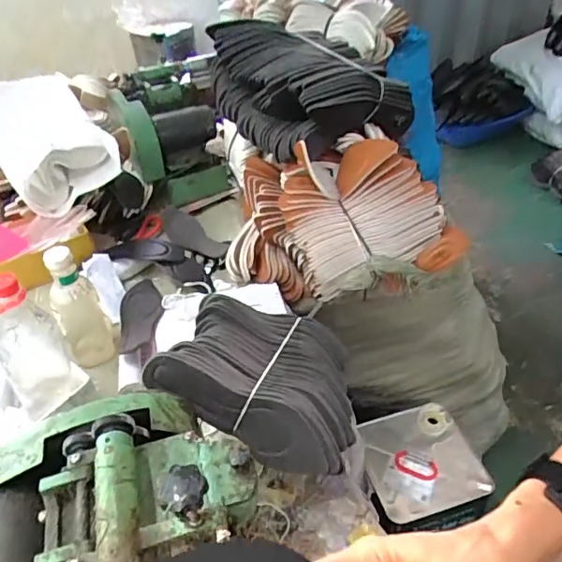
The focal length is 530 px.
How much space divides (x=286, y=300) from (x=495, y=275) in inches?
46.57

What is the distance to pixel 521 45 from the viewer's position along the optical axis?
2503 millimetres

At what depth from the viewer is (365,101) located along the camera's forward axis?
0.895 meters

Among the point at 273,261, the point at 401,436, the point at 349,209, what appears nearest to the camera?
the point at 349,209

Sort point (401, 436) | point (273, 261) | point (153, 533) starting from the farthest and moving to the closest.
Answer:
point (401, 436) > point (273, 261) > point (153, 533)

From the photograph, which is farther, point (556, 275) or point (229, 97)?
point (556, 275)

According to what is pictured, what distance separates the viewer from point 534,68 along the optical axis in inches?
96.31

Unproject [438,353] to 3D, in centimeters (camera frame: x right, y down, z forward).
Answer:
(35.5, 16.3, 119.4)

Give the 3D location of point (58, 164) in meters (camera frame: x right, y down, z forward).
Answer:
(-0.425, -0.223, 1.016)

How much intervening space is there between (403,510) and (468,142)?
1.898 metres

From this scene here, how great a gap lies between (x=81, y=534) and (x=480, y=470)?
0.878 metres

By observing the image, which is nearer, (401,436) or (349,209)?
(349,209)

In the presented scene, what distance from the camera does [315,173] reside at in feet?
3.094

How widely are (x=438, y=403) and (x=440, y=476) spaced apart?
0.672 ft

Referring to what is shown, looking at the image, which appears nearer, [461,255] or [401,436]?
[461,255]

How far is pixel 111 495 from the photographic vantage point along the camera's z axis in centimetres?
45.9

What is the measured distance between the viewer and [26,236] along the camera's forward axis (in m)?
1.122

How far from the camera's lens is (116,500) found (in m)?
0.456

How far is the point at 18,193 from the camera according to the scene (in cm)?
101.9

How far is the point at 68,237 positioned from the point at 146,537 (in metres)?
0.775

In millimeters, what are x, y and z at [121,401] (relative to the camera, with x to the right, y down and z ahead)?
(-172, 129, 571)

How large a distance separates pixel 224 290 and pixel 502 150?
183.3 centimetres

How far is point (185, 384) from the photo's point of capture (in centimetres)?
63.8
